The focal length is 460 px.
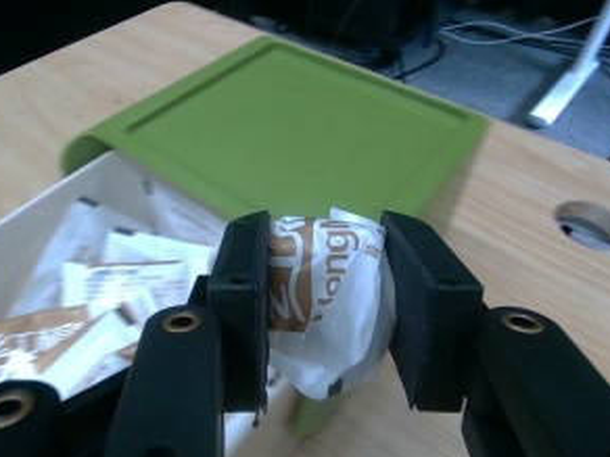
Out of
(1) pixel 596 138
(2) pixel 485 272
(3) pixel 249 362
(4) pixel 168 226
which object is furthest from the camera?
(1) pixel 596 138

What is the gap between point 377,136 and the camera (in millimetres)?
206

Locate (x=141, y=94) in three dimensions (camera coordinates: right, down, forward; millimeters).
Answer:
(-165, -134, 447)

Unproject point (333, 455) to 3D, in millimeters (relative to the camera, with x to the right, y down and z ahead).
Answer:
(14, 115, 230)

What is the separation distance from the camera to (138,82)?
0.463 m

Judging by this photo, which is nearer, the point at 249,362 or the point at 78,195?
the point at 249,362

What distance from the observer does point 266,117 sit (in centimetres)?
21.4

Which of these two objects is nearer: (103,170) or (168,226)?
(103,170)

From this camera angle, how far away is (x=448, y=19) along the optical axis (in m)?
1.803

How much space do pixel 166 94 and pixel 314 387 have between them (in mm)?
175

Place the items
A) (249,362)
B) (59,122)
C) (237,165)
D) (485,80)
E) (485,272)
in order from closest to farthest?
(249,362) → (237,165) → (485,272) → (59,122) → (485,80)

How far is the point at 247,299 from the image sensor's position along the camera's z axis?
0.073 m

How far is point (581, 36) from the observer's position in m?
1.722

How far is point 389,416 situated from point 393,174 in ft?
0.444

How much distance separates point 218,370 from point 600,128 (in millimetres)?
1644

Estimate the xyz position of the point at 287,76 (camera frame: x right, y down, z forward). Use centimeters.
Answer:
(-1.0, -8.0, 23.9)

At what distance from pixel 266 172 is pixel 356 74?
3.49 inches

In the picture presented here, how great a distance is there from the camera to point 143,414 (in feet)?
0.171

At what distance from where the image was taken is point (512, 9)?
1824mm

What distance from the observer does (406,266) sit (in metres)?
0.088

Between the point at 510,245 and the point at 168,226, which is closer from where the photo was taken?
the point at 168,226

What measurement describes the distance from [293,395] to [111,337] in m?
0.081

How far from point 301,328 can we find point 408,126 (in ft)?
0.482
